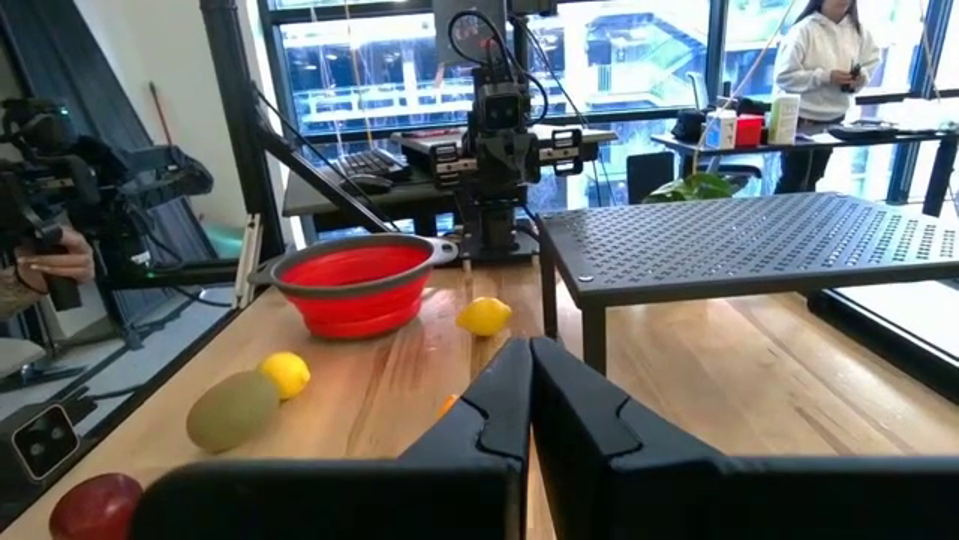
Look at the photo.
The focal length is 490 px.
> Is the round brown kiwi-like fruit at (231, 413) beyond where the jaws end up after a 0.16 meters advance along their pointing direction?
yes
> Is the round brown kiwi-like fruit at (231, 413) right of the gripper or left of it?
left
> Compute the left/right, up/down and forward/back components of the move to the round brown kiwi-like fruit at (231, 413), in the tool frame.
left: 0.215 meters; down: 0.184 meters; forward: 0.223 meters
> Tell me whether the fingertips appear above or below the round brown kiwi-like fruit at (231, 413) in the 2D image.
above
